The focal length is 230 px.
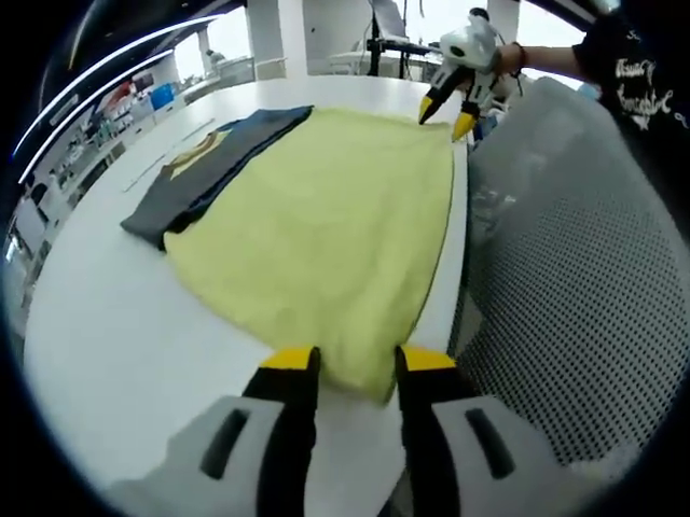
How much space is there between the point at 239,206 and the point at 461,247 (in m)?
0.208

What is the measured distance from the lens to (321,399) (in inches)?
4.29

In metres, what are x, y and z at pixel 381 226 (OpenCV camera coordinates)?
(0.021, -0.022, 0.182)

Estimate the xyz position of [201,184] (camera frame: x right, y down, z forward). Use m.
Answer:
(-0.187, -0.084, 0.223)

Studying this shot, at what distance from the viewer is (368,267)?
0.159 meters

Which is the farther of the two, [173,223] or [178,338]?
[173,223]

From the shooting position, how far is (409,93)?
454mm

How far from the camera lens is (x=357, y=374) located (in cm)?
11.5

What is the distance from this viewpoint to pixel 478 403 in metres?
0.057

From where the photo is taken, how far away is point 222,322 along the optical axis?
13.5cm

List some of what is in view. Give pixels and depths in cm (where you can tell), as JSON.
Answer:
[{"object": "grey mesh chair", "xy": [560, 302]}, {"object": "white round table", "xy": [97, 323]}, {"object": "yellow cloth", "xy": [323, 215], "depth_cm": 19.0}]

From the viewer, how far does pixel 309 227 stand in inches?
7.20

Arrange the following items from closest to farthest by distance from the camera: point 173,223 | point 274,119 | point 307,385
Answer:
point 307,385, point 173,223, point 274,119

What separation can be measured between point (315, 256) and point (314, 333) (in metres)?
0.057

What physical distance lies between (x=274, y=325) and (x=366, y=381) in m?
0.066

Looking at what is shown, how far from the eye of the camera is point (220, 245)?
17.5 centimetres

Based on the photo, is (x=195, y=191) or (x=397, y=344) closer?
(x=397, y=344)

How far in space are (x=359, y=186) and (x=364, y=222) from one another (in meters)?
0.048
